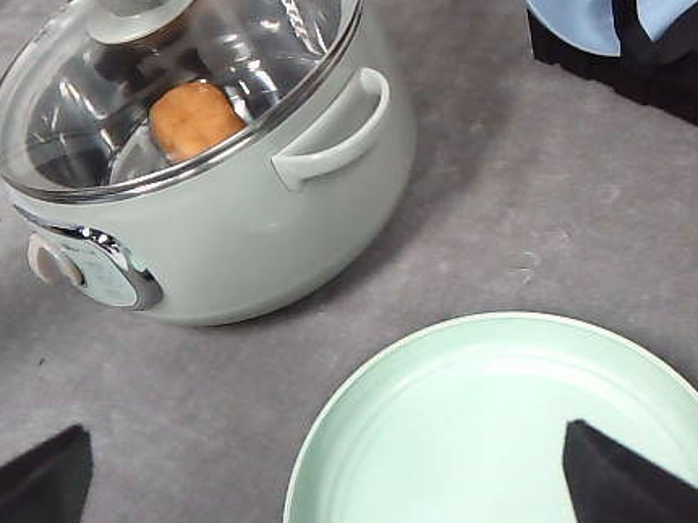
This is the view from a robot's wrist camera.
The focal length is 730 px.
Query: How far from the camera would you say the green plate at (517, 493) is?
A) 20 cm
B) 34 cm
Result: B
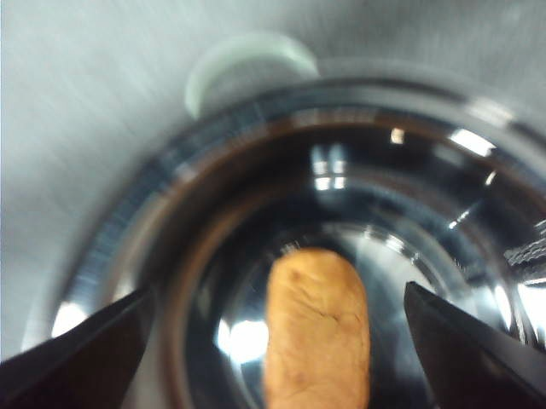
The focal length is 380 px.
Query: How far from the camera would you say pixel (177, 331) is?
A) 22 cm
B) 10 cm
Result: A
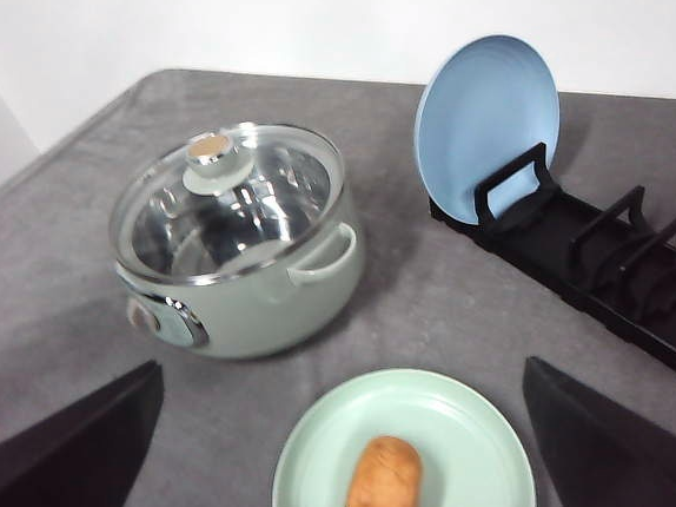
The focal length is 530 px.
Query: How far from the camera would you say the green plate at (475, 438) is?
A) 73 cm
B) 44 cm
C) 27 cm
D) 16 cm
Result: B
